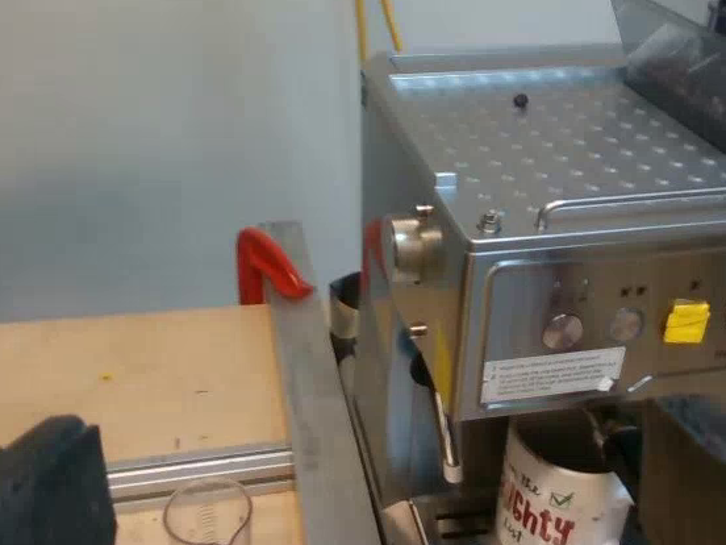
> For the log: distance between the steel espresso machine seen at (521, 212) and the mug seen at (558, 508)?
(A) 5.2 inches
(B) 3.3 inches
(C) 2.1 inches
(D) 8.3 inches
(D)
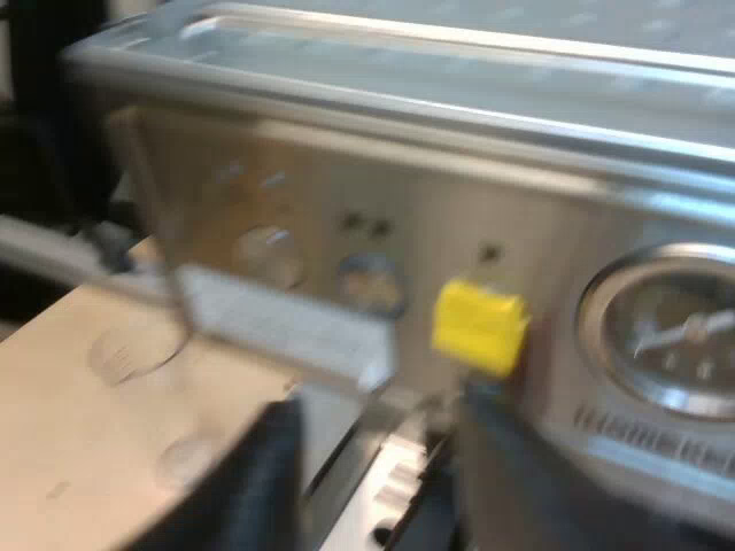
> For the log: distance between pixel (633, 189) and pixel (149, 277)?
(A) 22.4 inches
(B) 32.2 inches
(A)
